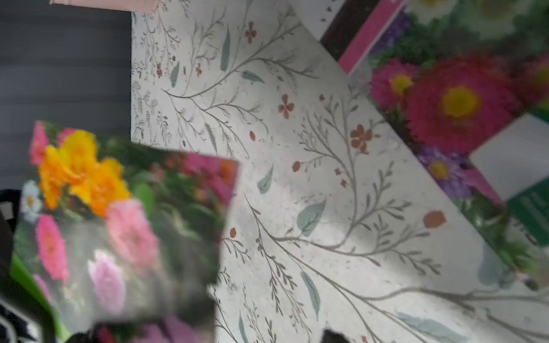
If I'm looking through this camera, how far away is the surface at [259, 328]?
269 mm.

Between the surface at [514, 14] and the surface at [364, 191], which is at greater depth?
The surface at [364, 191].

Depth order question: does the surface at [76, 110] come after the surface at [492, 182] going away from the camera? Reply YES or NO.
YES.

Compare the depth of the surface at [397, 213] and the surface at [86, 333]; which is closer to the camera?
The surface at [86, 333].

dist the surface at [514, 14] to the surface at [86, 333]?
160 mm.

